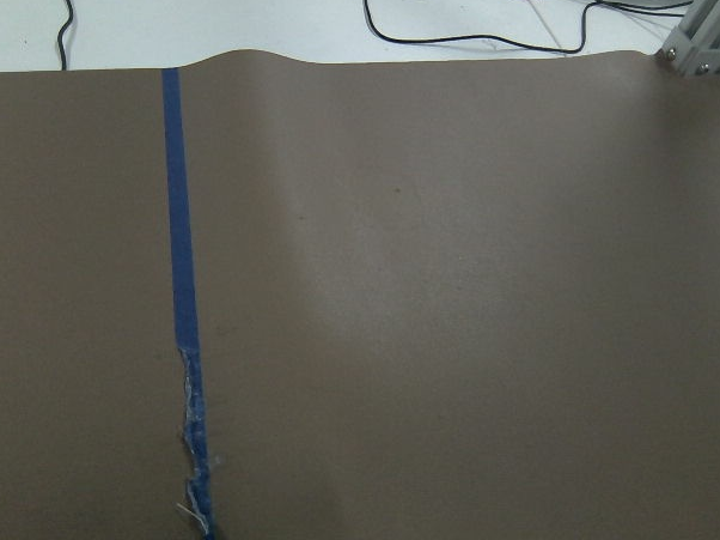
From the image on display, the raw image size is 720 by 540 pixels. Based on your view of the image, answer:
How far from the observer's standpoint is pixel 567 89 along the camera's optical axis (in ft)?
1.301

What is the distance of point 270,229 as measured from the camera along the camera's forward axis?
293mm

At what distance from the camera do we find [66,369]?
0.238 m

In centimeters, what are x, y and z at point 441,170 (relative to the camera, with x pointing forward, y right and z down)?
(33.4, 4.9, -6.0)

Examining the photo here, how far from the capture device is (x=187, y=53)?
0.528 m

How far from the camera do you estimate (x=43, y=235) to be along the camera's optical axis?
273 millimetres

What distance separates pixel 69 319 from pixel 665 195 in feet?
1.125

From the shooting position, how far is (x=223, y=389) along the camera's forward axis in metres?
0.241

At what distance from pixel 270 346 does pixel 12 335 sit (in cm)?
11.1

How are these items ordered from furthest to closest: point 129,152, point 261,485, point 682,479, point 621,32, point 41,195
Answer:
point 621,32 > point 129,152 > point 41,195 > point 682,479 > point 261,485

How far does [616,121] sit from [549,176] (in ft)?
0.277

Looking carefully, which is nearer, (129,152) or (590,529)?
(590,529)

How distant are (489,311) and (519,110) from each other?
165 millimetres

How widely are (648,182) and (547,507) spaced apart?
223mm

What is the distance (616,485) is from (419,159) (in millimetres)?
202

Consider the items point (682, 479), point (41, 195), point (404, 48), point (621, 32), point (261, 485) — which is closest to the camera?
point (261, 485)

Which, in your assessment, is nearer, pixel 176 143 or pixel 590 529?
pixel 590 529

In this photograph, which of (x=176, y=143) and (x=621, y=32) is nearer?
(x=176, y=143)

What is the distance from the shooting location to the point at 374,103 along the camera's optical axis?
0.360m

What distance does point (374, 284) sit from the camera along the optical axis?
282 mm

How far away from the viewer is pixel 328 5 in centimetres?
60.6

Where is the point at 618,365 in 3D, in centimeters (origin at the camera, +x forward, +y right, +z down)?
(27.3, 12.8, 4.7)

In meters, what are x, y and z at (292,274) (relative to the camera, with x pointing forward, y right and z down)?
(0.279, -0.034, 0.002)
